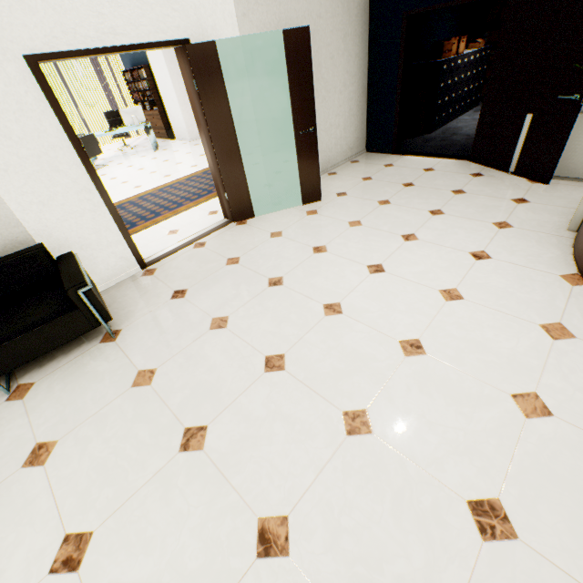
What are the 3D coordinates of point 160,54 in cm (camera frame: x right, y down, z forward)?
(-387, -703, 863)

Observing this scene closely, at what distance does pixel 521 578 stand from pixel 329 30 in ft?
20.2

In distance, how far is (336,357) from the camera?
2.25 metres

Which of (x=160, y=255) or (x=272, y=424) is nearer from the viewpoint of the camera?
(x=272, y=424)

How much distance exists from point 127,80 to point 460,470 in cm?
1445

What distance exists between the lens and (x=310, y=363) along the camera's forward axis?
2.23 m

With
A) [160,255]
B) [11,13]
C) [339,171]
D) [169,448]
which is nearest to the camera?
[169,448]

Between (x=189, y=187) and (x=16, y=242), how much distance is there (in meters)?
3.74

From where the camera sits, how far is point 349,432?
1802mm

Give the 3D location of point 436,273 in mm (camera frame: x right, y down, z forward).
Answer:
(1425, -174, 2859)

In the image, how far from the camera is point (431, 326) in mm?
2359

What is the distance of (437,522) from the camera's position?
142 centimetres

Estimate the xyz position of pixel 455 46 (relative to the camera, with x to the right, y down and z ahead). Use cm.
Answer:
(360, -538, 639)

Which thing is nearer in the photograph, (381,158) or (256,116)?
(256,116)

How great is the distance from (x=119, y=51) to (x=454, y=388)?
407cm

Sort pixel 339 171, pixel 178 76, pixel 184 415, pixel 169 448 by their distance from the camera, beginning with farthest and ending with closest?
pixel 178 76
pixel 339 171
pixel 184 415
pixel 169 448

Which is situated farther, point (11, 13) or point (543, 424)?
point (11, 13)

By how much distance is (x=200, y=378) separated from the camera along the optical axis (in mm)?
2264

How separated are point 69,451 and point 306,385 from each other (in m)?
1.64

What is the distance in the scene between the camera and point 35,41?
93.8 inches

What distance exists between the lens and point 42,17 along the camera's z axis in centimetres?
236

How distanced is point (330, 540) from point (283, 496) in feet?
0.99

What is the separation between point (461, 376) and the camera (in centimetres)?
199
